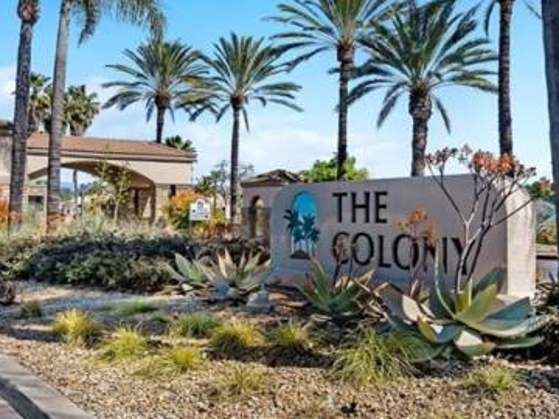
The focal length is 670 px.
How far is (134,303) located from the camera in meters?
9.10

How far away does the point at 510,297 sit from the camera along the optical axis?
651 cm

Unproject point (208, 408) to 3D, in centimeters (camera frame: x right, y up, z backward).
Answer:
(-46, -135, -466)

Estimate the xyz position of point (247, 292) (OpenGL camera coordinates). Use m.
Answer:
(-0.43, -1.17, -9.67)

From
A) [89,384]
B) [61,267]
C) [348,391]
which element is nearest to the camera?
[348,391]

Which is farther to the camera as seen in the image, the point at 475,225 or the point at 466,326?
the point at 475,225

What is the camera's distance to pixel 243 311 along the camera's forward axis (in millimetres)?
8736

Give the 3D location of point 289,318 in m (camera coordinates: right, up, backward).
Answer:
(0.13, -1.24, -7.69)

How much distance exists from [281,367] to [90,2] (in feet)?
73.0

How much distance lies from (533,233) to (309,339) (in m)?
2.69

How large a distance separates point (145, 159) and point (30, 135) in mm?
6068

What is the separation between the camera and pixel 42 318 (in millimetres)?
8833

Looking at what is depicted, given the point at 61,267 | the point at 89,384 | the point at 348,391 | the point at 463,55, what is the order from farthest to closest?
1. the point at 463,55
2. the point at 61,267
3. the point at 89,384
4. the point at 348,391

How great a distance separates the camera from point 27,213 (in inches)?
1019

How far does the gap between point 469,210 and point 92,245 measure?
935 centimetres

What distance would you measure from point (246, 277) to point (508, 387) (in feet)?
19.5

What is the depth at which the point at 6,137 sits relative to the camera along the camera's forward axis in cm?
3673

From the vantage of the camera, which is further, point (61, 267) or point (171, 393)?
point (61, 267)

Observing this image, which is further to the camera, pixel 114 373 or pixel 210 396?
pixel 114 373

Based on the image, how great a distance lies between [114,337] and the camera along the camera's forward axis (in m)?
6.69

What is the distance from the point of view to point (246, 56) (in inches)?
1430

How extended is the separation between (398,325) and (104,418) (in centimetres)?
249

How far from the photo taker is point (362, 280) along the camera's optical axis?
7.18 m
